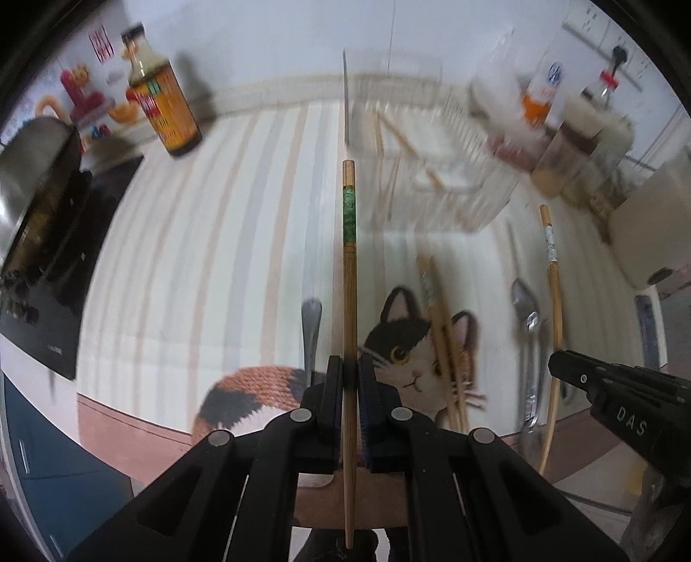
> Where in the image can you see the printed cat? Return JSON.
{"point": [410, 346]}
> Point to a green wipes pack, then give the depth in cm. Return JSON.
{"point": null, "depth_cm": null}
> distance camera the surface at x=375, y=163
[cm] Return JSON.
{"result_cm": 29.0}
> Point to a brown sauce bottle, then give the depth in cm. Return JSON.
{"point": [162, 108], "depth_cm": 22.4}
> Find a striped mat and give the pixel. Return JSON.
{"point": [207, 268]}
